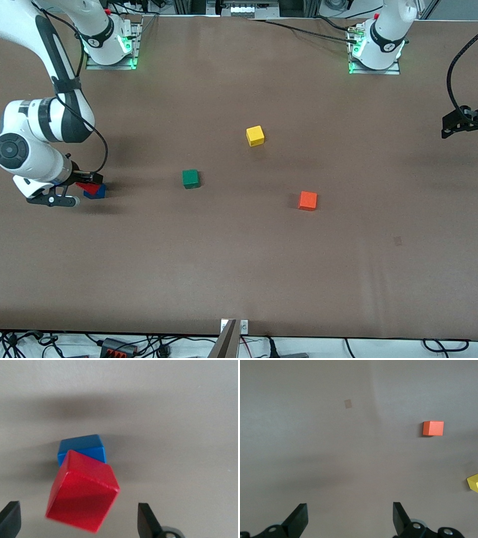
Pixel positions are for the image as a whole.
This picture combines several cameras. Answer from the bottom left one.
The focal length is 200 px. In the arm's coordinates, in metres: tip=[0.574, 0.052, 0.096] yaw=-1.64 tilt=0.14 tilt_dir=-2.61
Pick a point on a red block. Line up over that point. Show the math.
Red block: pixel (82, 491)
Spot straight below the gripper: (80, 503)
Offset right in the picture ≈ 0.001 m
Offset up in the picture ≈ 0.011 m
Picture right, in the arm's axes = (cos(yaw), sin(yaw)) = (cos(-1.64), sin(-1.64)) = (-0.069, -0.998)
Picture up, in the arm's axes = (-sin(yaw), cos(yaw)) = (0.998, -0.069)
Move = offset right × picture right + offset up × picture up = 0.001 × (-0.069, -0.998) + 0.011 × (0.998, -0.069) = (0.011, -0.002) m
New position = tip + move = (0.574, 0.052) + (0.011, -0.002) = (0.585, 0.050) m
Length of the move = √(0.011² + (-0.002)²) = 0.011 m
Lined up before moving (within 0.02 m)? 0.011 < 0.02, so yes
